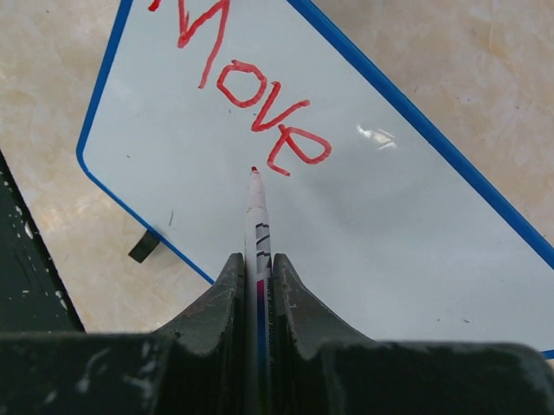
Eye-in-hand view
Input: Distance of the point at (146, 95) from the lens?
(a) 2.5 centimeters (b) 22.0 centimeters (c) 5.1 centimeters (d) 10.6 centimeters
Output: b
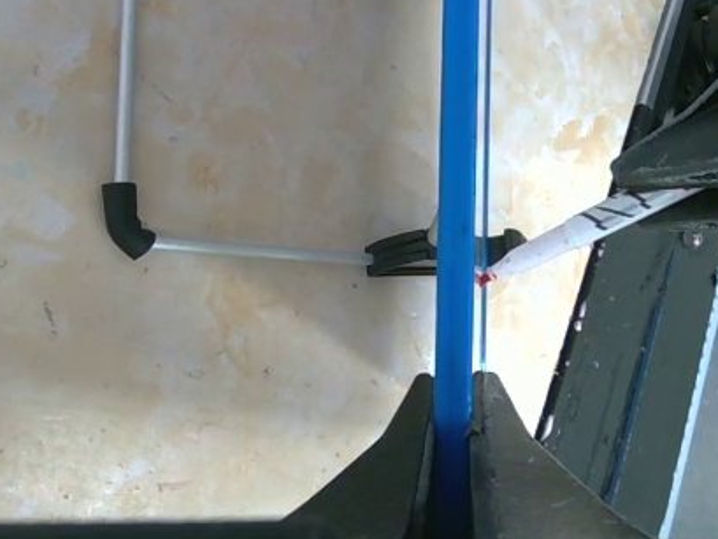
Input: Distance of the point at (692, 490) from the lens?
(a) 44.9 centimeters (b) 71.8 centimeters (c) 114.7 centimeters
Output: a
